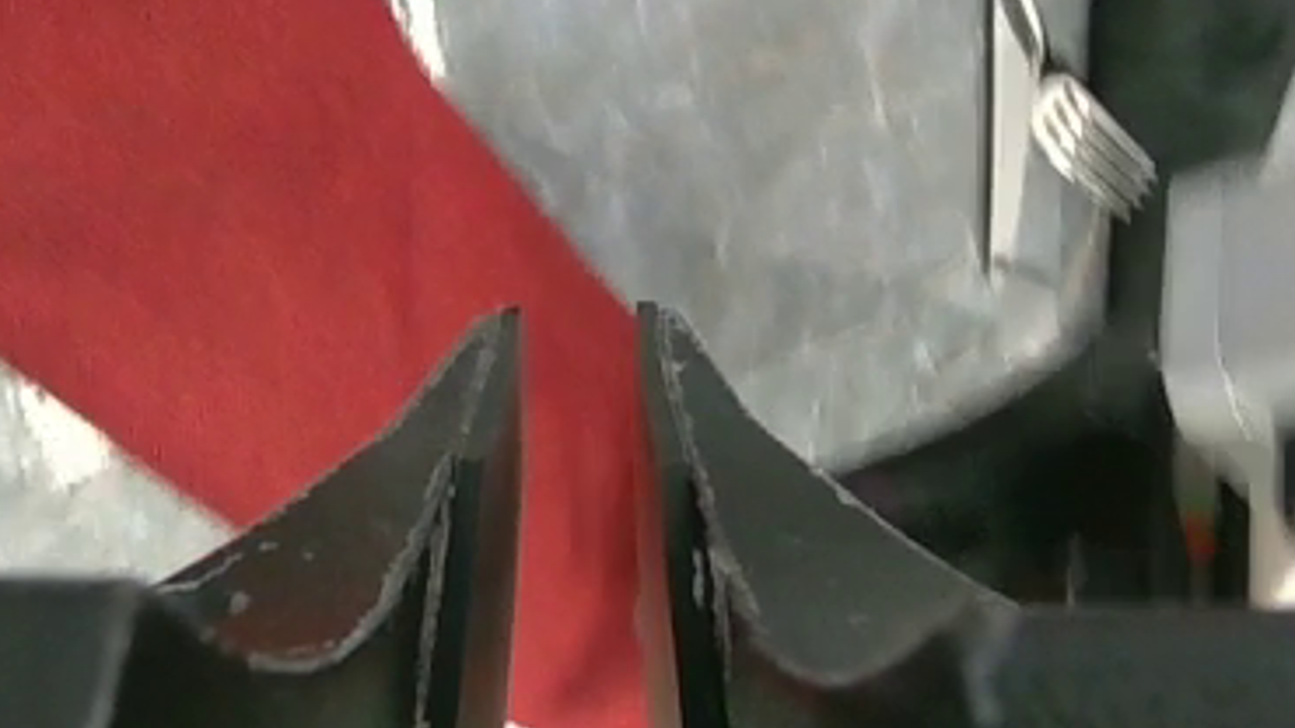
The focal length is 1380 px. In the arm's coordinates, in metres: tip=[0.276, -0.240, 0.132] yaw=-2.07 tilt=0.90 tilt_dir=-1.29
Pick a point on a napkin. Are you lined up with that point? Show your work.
Napkin: at (61, 71)
Going straight down, the gripper lands at: (176, 151)
Error right in the picture ≈ -0.017 m
Error up in the picture ≈ 0.016 m
Picture right, in the arm's axes = (cos(yaw), sin(yaw)) = (cos(-2.07), sin(-2.07)) = (-0.479, -0.878)
Picture up, in the arm's axes = (-sin(yaw), cos(yaw)) = (0.878, -0.479)
Move = error right × picture right + error up × picture up = -0.017 × (-0.479, -0.878) + 0.016 × (0.878, -0.479) = (0.022, 0.007) m
Goal = tip + move = (0.276, -0.240) + (0.022, 0.007) = (0.298, -0.233) m
Length of the move = √(0.022² + 0.007²) = 0.023 m
Lined up (within 0.02 m)? 0.023 ≥ 0.02, so no
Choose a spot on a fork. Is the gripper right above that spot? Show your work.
Fork: at (1086, 145)
Going straight down, the gripper lands at: (176, 151)
Error right in the picture ≈ 0.334 m
Error up in the picture ≈ -0.070 m
Picture right, in the arm's axes = (cos(yaw), sin(yaw)) = (cos(-2.07), sin(-2.07)) = (-0.479, -0.878)
Picture up, in the arm's axes = (-sin(yaw), cos(yaw)) = (0.878, -0.479)
Move = error right × picture right + error up × picture up = 0.334 × (-0.479, -0.878) + (-0.070) × (0.878, -0.479) = (-0.221, -0.260) m
Goal = tip + move = (0.276, -0.240) + (-0.221, -0.260) = (0.055, -0.500) m
Length of the move = √((-0.221)² + (-0.260)²) = 0.341 m
Lined up (within 0.02 m)? 0.341 ≥ 0.02, so no
